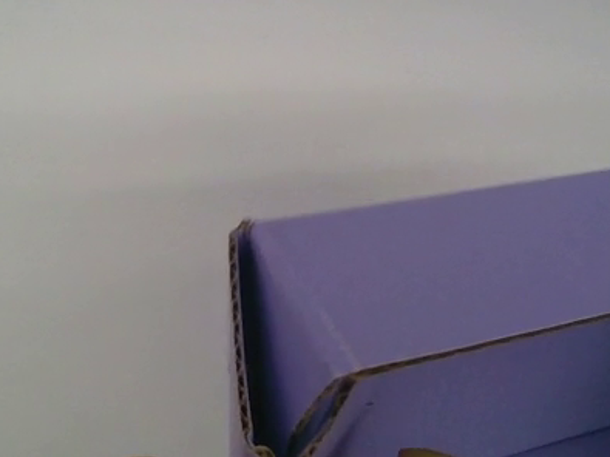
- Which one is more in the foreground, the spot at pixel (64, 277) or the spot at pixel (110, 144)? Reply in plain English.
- I'd say the spot at pixel (64, 277).
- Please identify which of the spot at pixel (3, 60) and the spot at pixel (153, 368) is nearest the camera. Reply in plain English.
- The spot at pixel (153, 368) is closer to the camera.
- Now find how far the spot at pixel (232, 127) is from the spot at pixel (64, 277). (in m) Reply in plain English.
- Looks like 0.138 meters.
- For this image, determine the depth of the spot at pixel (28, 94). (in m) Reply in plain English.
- Approximately 0.342 meters.
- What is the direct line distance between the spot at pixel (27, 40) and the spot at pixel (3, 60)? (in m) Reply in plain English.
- ~0.023 meters
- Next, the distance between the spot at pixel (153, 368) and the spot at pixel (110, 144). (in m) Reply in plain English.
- It's about 0.137 meters.
